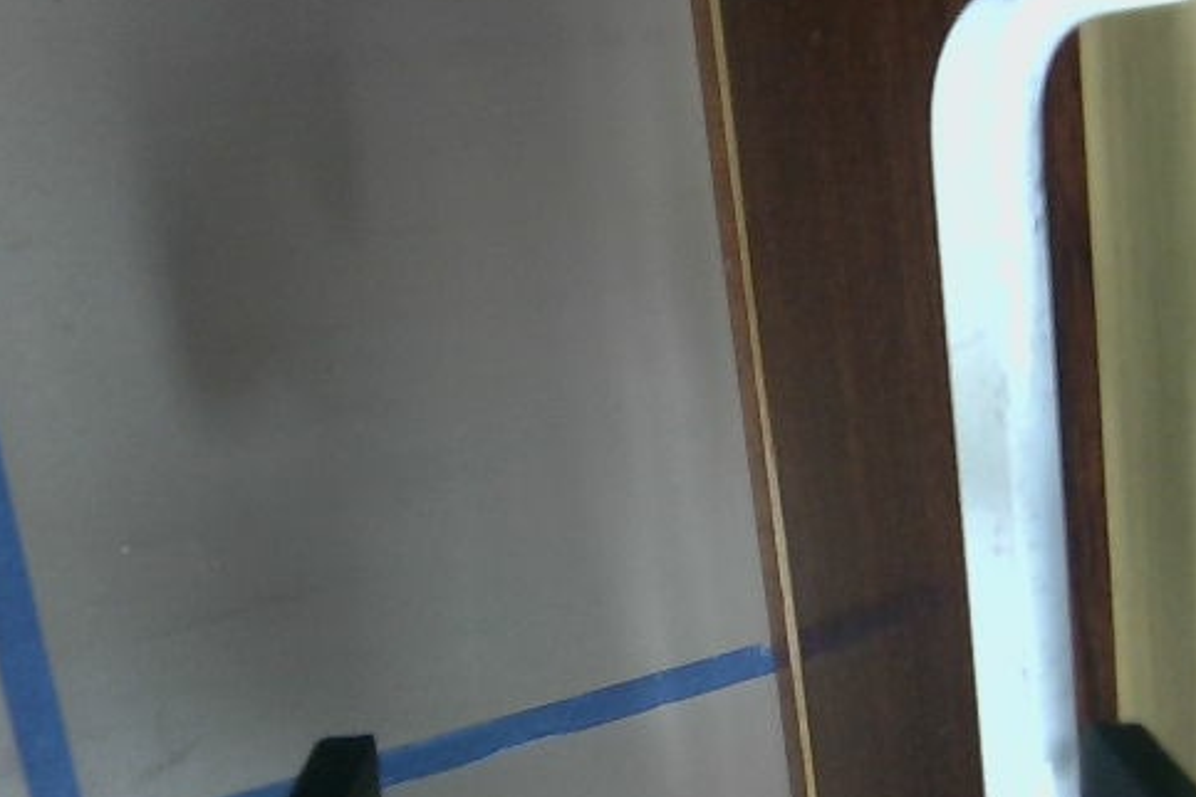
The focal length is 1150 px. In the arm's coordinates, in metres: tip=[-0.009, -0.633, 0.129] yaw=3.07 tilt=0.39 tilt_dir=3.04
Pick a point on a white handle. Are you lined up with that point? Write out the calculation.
White handle: pixel (1009, 30)
Going straight down, the gripper lands at: (475, 514)
Error right in the image ≈ 0.027 m
Error up in the image ≈ 0.096 m
Image right, in the arm's axes = (cos(yaw), sin(yaw)) = (cos(3.07), sin(3.07)) = (-0.997, 0.072)
Image up, in the arm's axes = (-sin(yaw), cos(yaw)) = (-0.072, -0.997)
Move = error right × image right + error up × image up = 0.027 × (-0.997, 0.072) + 0.096 × (-0.072, -0.997) = (-0.034, -0.094) m
New position = tip + move = (-0.009, -0.633) + (-0.034, -0.094) = (-0.043, -0.727) m
Length of the move = √((-0.034)² + (-0.094)²) = 0.100 m
Lined up (within 0.02 m)? 0.100 ≥ 0.02, so no
